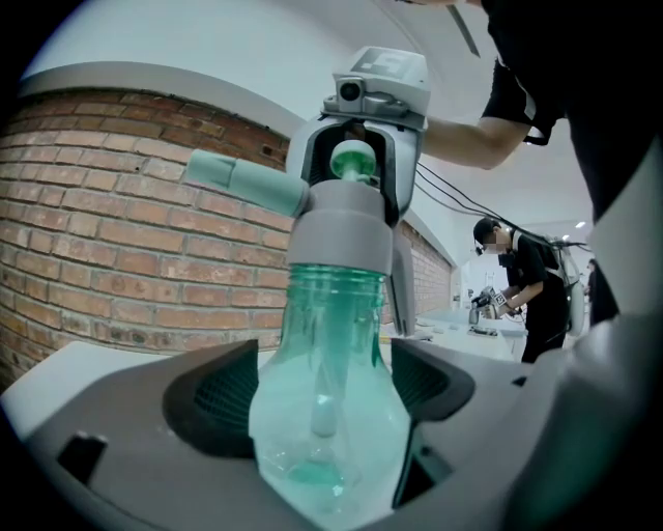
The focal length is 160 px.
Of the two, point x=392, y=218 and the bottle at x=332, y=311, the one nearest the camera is the bottle at x=332, y=311.
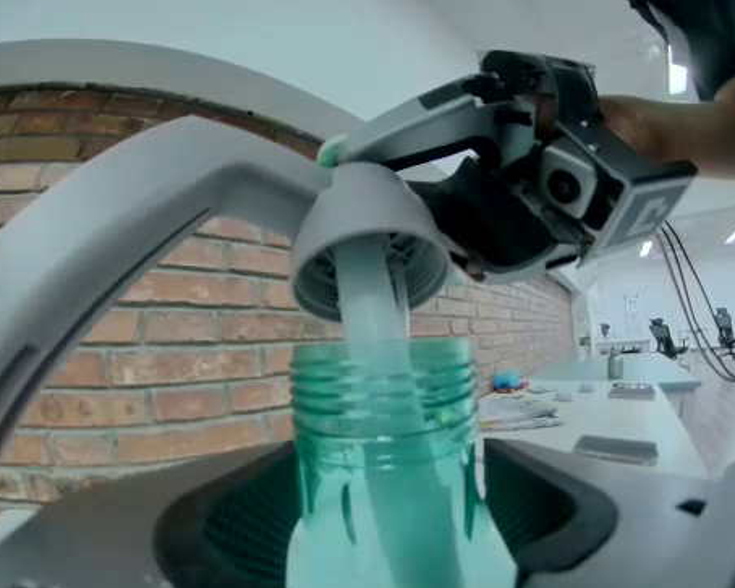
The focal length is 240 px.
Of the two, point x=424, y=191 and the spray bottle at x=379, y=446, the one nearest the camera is the spray bottle at x=379, y=446.
